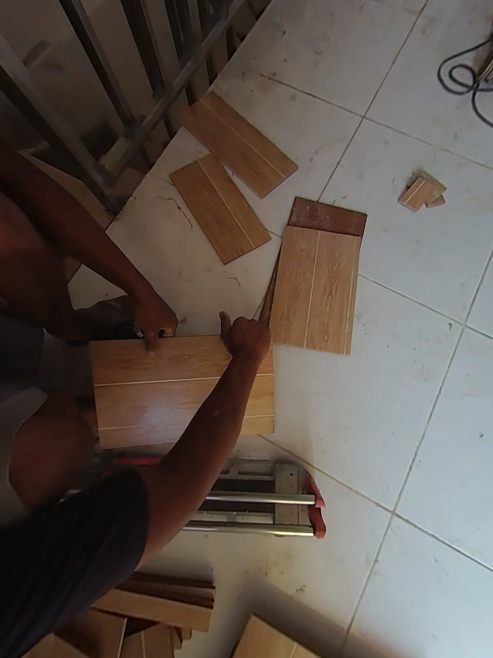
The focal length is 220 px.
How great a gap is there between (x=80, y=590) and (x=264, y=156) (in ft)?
2.98

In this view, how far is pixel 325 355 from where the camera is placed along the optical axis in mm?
570

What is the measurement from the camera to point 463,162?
691mm

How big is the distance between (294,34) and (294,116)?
0.29 m

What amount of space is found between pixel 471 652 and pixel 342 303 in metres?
0.80

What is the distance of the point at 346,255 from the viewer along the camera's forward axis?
0.60 metres

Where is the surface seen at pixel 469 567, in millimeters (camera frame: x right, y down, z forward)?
(504, 538, 495)

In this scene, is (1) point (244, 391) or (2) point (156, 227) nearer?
(1) point (244, 391)

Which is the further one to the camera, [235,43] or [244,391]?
[235,43]

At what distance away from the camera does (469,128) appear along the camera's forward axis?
0.73 m

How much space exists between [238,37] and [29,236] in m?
1.08

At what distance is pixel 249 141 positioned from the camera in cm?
68.7

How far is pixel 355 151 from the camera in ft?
2.29

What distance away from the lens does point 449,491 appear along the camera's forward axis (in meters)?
0.52

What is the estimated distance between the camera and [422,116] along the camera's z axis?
2.420 ft

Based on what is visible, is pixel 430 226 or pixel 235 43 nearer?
pixel 430 226

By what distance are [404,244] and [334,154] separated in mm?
361

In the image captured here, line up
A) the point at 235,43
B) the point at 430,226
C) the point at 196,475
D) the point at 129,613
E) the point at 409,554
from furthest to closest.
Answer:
1. the point at 235,43
2. the point at 430,226
3. the point at 409,554
4. the point at 129,613
5. the point at 196,475

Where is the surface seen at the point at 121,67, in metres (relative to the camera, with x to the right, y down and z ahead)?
(-0.314, -0.656, 0.552)

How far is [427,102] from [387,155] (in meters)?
0.30

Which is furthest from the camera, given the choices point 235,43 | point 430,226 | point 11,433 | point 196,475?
point 235,43

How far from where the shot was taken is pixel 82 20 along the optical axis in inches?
14.90

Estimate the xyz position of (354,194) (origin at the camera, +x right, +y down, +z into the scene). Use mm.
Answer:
(325, -402, 659)
